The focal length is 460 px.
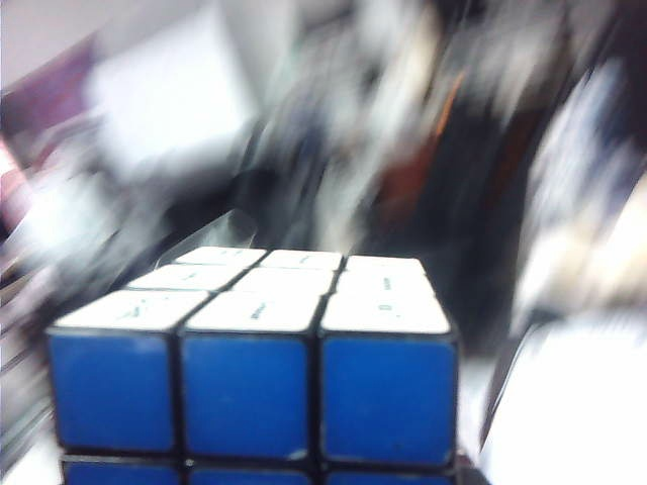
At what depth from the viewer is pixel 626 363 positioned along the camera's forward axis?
694 millimetres

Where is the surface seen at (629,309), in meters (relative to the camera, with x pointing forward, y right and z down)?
(0.782, 0.508, 0.116)

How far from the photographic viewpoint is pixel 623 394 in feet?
2.111

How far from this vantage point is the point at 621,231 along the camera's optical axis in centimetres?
88.6

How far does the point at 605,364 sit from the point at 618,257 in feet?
0.811

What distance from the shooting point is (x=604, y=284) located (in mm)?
856

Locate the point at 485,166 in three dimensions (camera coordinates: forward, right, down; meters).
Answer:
(1.278, 0.433, -0.208)

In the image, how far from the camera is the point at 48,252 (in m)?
1.902

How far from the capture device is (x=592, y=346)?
75.0cm

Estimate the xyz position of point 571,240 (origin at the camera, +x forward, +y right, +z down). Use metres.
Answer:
(0.997, 0.523, 0.000)

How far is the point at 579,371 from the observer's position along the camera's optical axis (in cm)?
71.5

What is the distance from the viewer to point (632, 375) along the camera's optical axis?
661 millimetres

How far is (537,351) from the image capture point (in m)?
0.794
